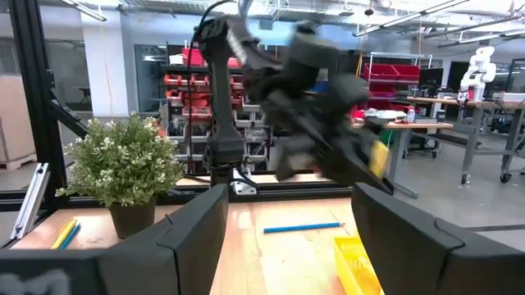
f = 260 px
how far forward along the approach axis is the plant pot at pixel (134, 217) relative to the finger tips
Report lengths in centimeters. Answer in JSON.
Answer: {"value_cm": 29.1}
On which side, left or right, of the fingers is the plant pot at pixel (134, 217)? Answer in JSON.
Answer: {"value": "left"}
